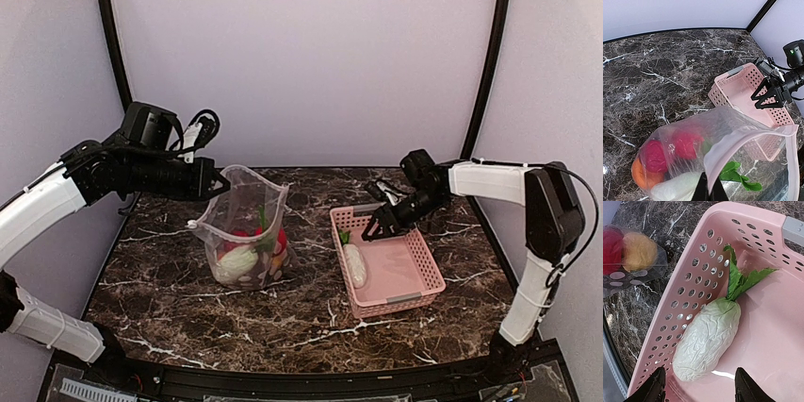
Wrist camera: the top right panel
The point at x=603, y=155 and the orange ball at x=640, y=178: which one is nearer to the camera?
orange ball at x=640, y=178
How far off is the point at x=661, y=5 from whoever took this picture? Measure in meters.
0.435
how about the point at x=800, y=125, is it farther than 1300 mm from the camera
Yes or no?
no
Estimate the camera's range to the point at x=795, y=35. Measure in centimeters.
59.7
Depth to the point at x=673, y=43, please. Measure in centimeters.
51.7
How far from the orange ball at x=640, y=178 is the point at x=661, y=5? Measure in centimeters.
54.3
